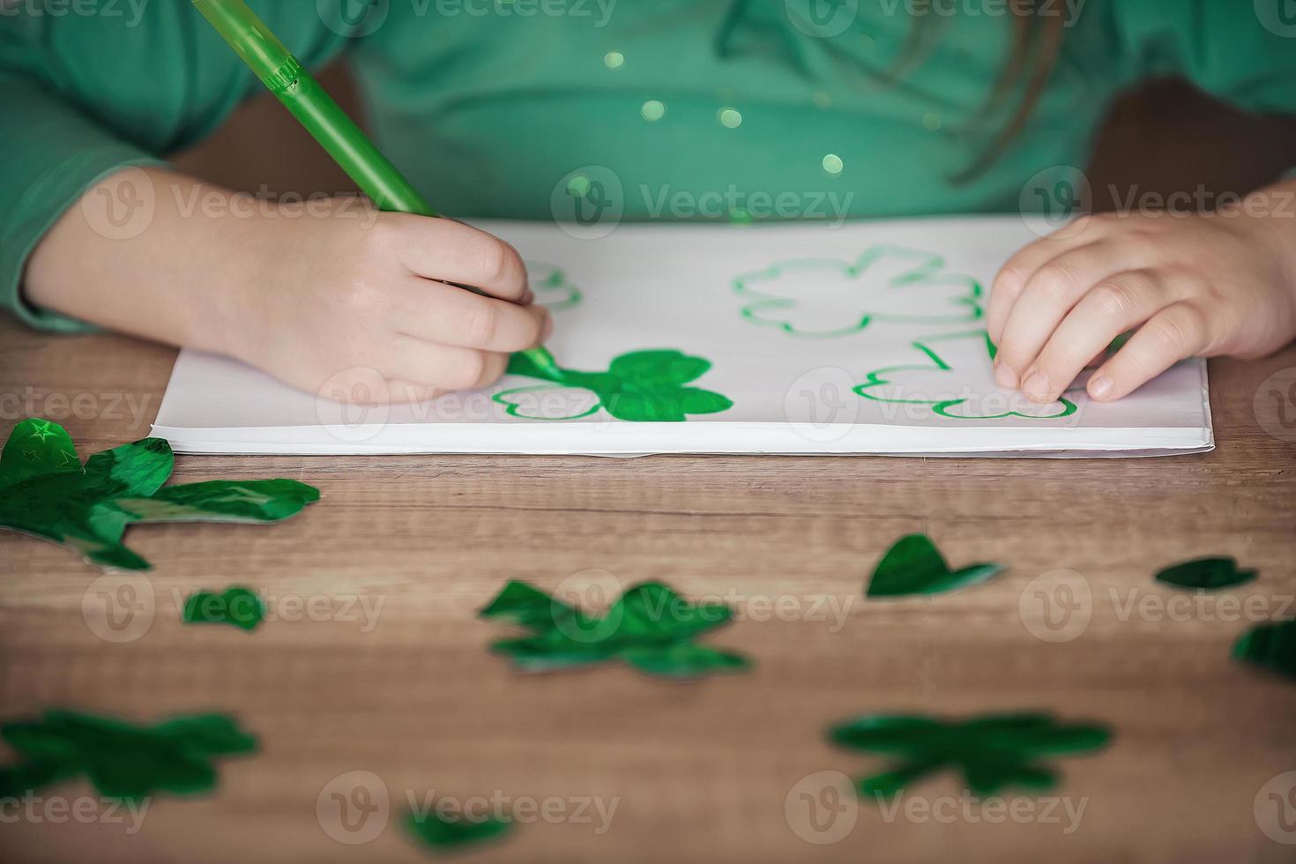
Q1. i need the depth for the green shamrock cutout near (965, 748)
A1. 368 mm

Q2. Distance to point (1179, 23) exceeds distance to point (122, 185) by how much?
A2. 102 mm

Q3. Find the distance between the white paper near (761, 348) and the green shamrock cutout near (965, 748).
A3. 157 mm

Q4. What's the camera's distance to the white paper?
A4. 488 mm

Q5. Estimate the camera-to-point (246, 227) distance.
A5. 490 mm

